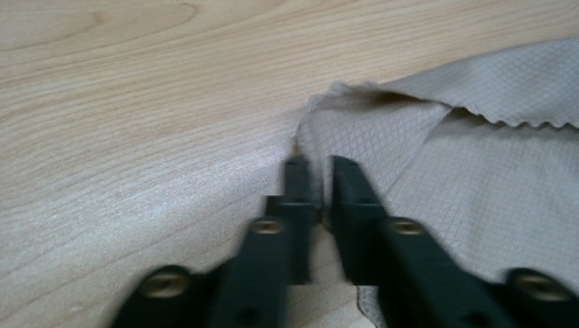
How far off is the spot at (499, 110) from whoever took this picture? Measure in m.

Around 0.139 metres.

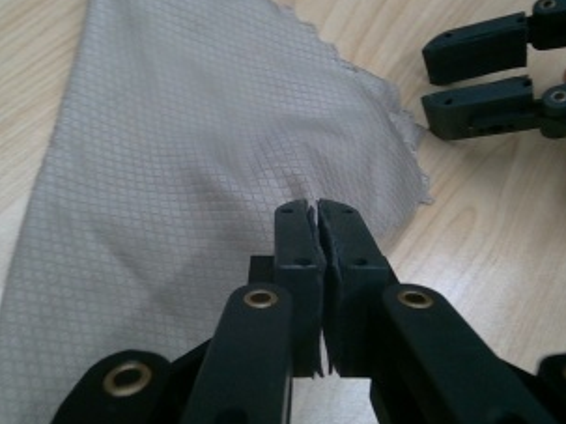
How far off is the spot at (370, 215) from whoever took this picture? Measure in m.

Around 0.160 metres.

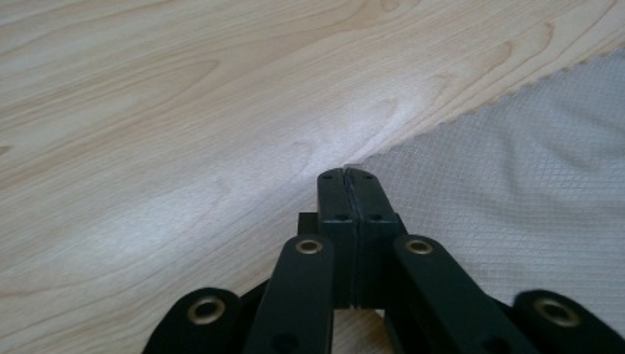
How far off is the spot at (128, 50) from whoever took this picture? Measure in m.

Around 0.161 metres.

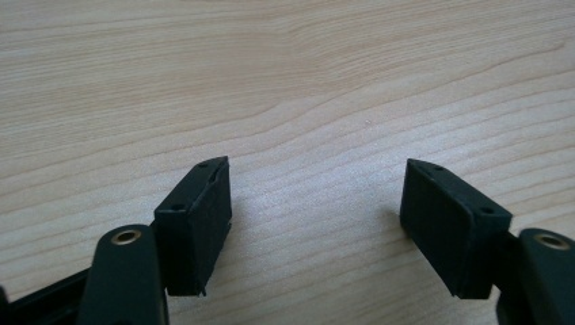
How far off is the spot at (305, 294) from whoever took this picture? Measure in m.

Around 0.094 metres.

